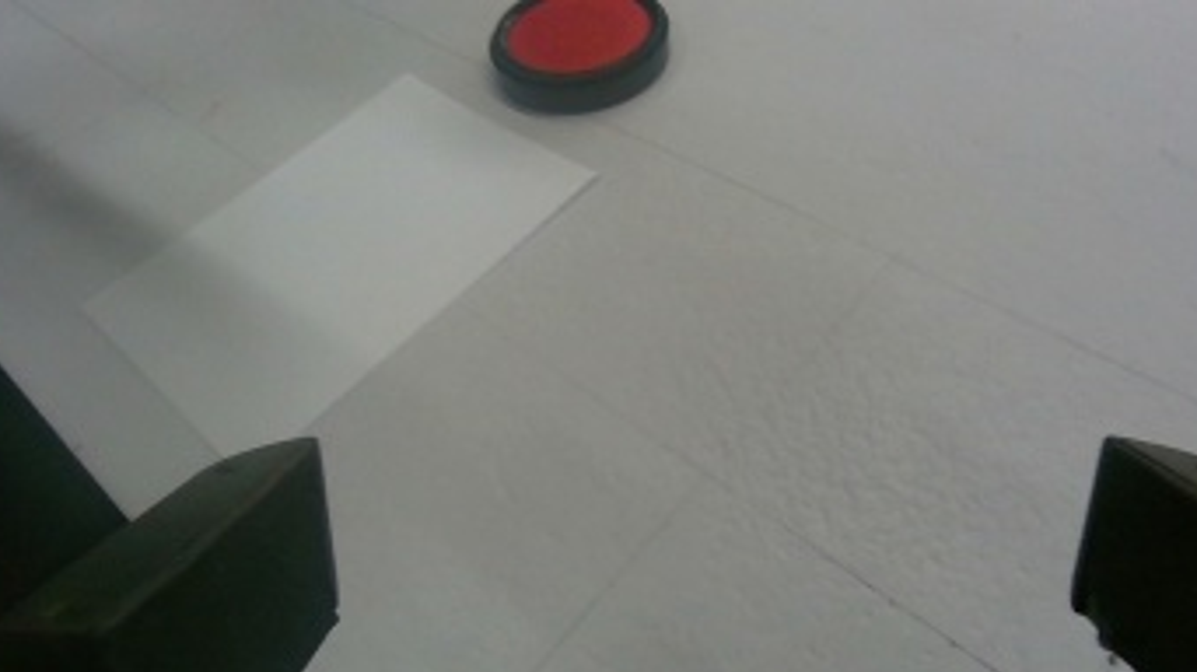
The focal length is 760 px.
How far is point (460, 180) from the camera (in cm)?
26.8
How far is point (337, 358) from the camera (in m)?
0.231
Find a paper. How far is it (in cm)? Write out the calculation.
Pixel: (271, 306)
Endpoints: (165, 391), (485, 119)
Size in pixels = √((485 - 165)² + (391 - 119)²) = 420 px
True size ≈ 14.5 cm
Depth = focal length · true size / size in pixels = 760 · 14.5 / 420 = 26.2 cm
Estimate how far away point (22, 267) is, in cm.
27.0
